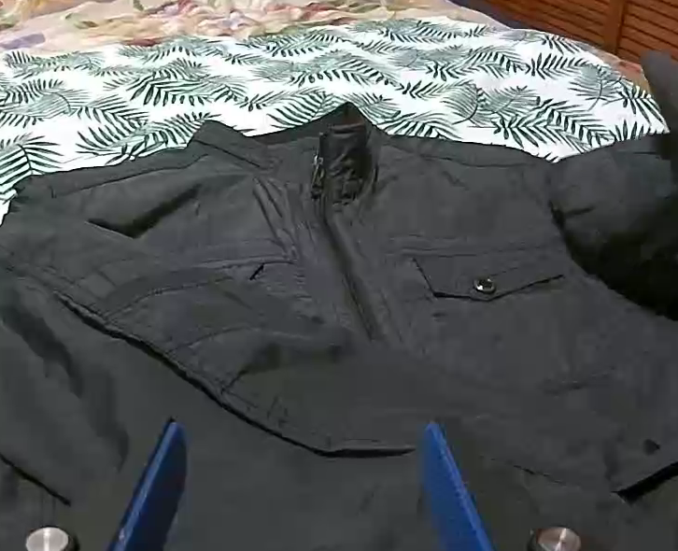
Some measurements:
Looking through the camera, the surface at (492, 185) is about 0.49 m away.
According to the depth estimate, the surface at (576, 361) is 0.32 m from the camera.
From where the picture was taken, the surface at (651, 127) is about 0.62 m away.
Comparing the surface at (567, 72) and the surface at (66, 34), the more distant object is the surface at (66, 34).
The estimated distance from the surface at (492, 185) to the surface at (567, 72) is 0.37 m.
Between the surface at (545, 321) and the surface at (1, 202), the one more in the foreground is the surface at (545, 321).
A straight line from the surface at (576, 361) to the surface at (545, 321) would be 0.04 m long.
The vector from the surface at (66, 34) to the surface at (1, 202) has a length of 0.69 m.
